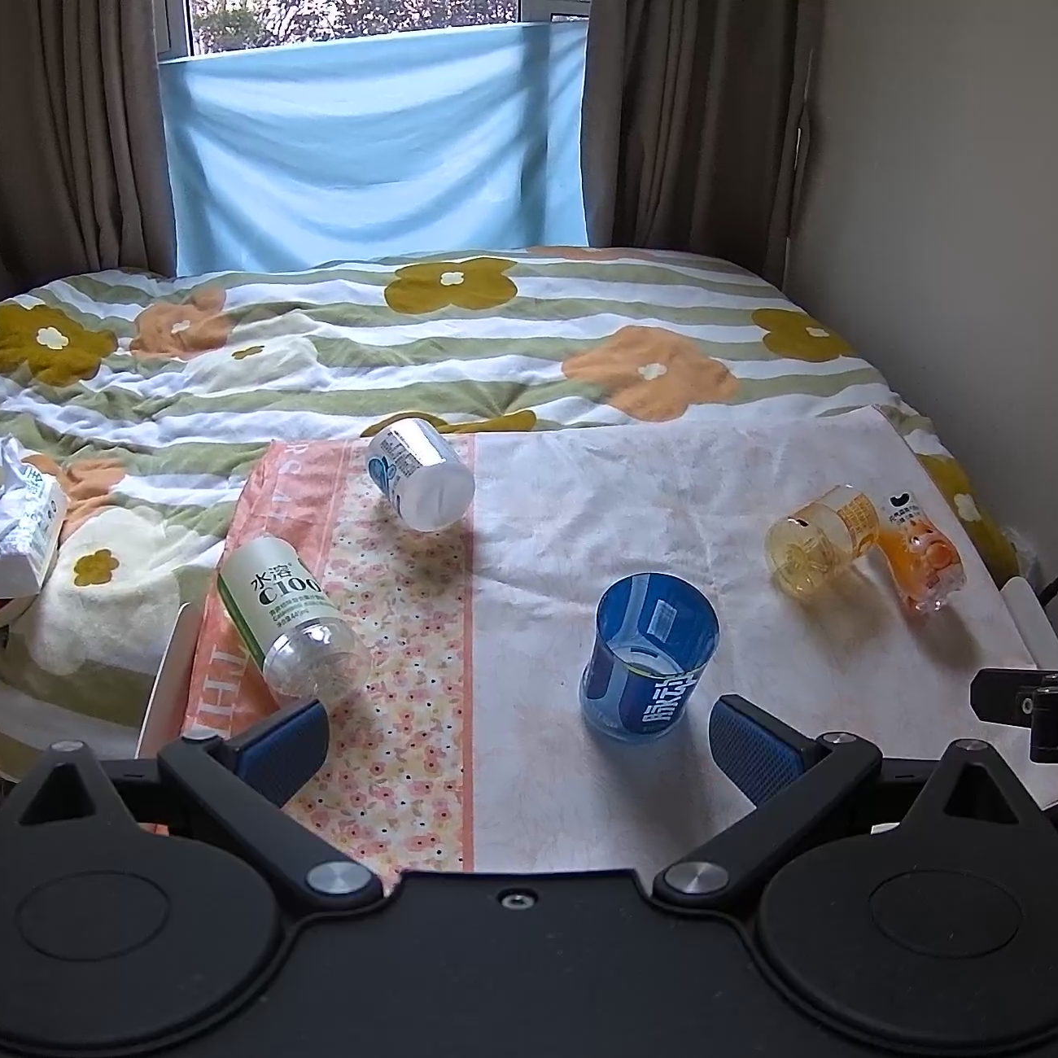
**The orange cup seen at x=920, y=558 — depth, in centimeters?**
38.1cm

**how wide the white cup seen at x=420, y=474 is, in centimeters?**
5.8cm

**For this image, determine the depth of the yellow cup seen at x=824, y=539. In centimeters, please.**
38.4cm

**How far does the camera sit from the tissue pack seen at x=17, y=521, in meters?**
0.568m

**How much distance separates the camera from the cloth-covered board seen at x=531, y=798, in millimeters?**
324mm

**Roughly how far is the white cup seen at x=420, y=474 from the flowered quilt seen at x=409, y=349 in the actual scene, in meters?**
0.658m

